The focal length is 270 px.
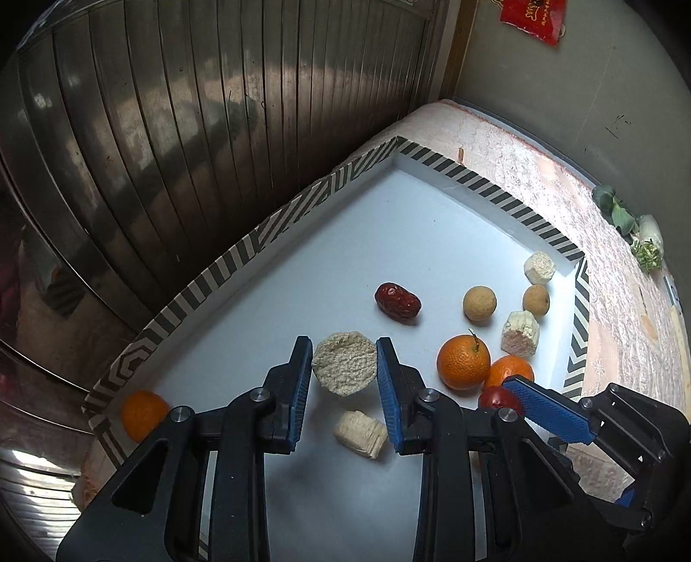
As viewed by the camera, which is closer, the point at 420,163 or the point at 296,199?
the point at 296,199

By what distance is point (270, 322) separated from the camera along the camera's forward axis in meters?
0.15

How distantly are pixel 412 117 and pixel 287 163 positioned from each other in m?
0.26

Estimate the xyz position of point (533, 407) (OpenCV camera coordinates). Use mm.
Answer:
(94, 61, 95)

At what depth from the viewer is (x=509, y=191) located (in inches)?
10.82

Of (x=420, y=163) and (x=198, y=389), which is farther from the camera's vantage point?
(x=420, y=163)

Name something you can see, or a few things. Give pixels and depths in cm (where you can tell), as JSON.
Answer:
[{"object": "white tray", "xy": [388, 225], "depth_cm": 20.7}, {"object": "dark slatted wall", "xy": [215, 129], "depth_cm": 16.0}, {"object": "pink patterned cloth", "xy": [626, 311]}]

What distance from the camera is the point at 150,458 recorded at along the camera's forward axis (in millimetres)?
45

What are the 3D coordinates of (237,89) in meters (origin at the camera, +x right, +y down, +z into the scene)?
(-0.080, -0.148, 0.153)

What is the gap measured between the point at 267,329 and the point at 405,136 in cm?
31.0

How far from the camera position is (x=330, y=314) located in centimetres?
16.1

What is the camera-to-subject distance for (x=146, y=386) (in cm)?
11.8

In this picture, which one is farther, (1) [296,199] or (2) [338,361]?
(1) [296,199]

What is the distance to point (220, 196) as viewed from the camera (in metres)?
0.20

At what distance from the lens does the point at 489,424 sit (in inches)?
2.55

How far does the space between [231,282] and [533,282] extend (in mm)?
235

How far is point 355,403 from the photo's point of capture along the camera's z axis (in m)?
0.13

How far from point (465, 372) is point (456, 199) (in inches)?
7.03
